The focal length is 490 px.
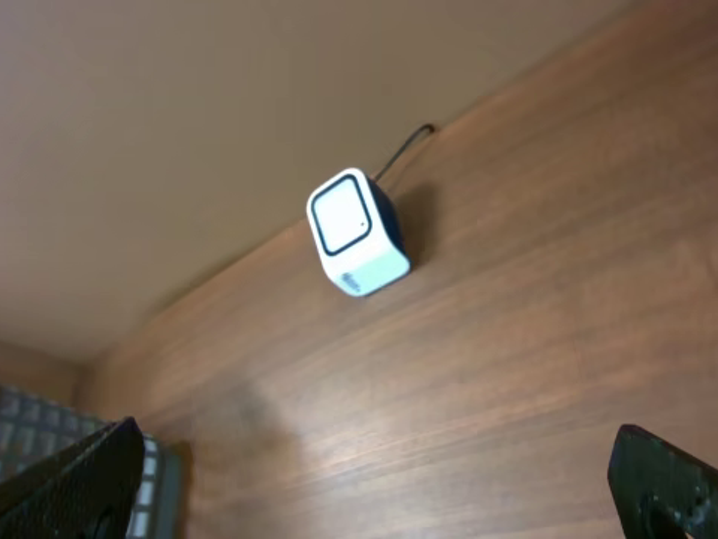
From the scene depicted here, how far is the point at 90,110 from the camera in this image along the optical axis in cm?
57.2

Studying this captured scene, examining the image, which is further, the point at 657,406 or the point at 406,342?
the point at 406,342

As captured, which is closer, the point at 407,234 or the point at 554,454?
the point at 554,454

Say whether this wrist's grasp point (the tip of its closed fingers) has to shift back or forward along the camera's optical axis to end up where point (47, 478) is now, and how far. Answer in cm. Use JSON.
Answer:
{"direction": "back", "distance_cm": 2.4}

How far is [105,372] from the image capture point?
96.8 cm

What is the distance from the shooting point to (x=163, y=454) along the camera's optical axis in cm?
66.6

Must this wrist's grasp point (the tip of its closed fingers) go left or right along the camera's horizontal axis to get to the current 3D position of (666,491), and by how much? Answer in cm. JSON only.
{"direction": "right", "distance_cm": 4.6}

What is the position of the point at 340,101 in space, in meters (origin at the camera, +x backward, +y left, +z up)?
(-0.589, 0.022, 0.204)

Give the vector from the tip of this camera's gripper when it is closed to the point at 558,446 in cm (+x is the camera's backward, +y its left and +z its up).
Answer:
(-28.3, -15.5, -10.6)

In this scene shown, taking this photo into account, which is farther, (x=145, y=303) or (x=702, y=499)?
(x=145, y=303)

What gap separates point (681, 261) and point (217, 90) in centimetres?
50.2

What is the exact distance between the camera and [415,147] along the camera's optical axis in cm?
64.8

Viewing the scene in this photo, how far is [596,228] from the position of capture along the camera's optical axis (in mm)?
434

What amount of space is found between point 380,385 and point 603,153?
0.324m

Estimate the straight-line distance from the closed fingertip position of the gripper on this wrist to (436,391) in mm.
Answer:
393

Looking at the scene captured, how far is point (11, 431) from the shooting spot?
1.729ft

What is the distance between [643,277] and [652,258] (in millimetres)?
18

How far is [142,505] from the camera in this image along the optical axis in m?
0.610

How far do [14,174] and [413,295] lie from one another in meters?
0.538

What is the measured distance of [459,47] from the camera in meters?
0.541

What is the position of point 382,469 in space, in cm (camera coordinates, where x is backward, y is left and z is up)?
(-47.4, -2.3, -19.6)

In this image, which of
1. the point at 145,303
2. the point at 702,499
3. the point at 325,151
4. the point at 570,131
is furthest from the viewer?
the point at 145,303

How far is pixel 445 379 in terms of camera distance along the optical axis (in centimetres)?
47.0

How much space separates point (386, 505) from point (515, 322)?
21.0cm

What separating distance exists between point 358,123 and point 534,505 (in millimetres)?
466

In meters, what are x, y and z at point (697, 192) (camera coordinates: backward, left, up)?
(-0.388, -0.281, 0.064)

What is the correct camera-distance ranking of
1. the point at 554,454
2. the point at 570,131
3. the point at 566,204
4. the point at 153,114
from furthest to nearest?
the point at 153,114
the point at 570,131
the point at 566,204
the point at 554,454
